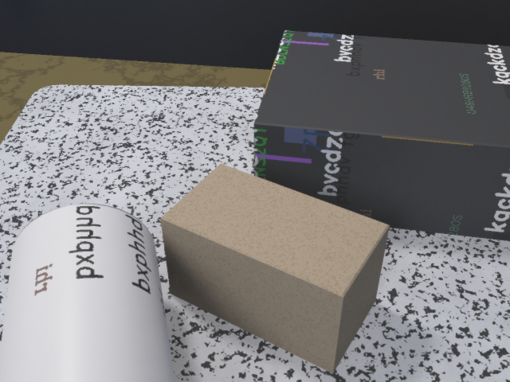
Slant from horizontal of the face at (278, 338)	90 degrees
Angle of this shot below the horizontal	39 degrees
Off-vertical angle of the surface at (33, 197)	90 degrees
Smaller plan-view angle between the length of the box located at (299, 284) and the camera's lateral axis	31 degrees
